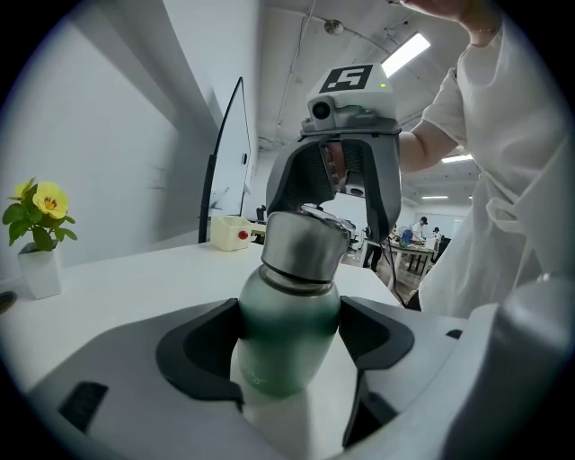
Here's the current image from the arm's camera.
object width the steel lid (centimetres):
5.0
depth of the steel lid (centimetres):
7.5
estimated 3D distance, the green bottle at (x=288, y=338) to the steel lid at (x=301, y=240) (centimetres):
6.4
